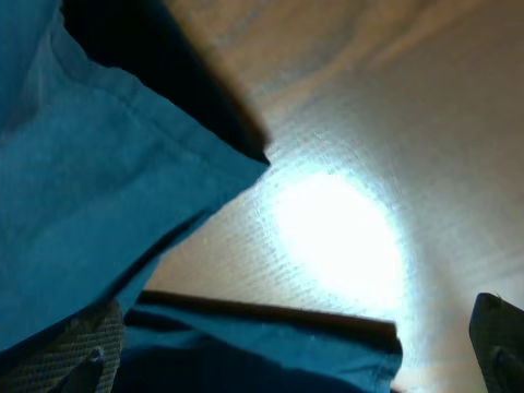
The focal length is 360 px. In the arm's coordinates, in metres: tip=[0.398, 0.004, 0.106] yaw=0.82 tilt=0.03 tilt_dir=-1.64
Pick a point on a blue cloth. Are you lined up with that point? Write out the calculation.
Blue cloth: at (92, 174)
Going straight down, the gripper lands at: (300, 165)
Error right in the picture ~ -0.116 m
Error up in the picture ~ -0.003 m
Picture right, in the arm's axes = (cos(yaw), sin(yaw)) = (cos(0.82), sin(0.82)) = (0.682, 0.731)
Picture up, in the arm's axes = (-sin(yaw), cos(yaw)) = (-0.731, 0.682)
Move = error right * picture right + error up * picture up = -0.116 * (0.682, 0.731) + (-0.003) * (-0.731, 0.682) = (-0.077, -0.087) m
New position = tip + move = (0.398, 0.004) + (-0.077, -0.087) = (0.321, -0.083) m
Length of the move = sqrt((-0.077)**2 + (-0.087)**2) = 0.116 m
Lined up (within 0.02 m)? 0.116 >= 0.02, so no
